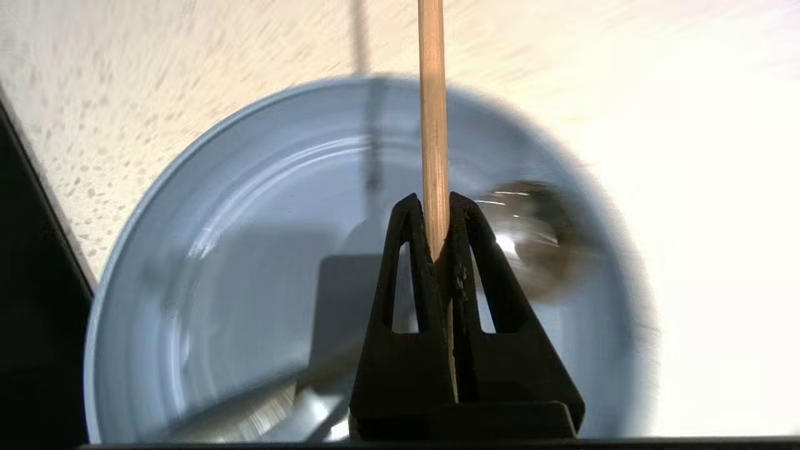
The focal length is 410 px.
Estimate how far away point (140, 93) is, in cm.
19.2
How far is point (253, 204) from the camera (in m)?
0.17
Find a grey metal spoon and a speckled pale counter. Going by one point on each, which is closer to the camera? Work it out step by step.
Grey metal spoon: at (531, 240), depth ≈ 16.6 cm
Speckled pale counter: at (125, 75), depth ≈ 19.4 cm
Comparison: 16.6 < 19.4
Closer to the camera: grey metal spoon
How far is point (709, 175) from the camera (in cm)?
19.1
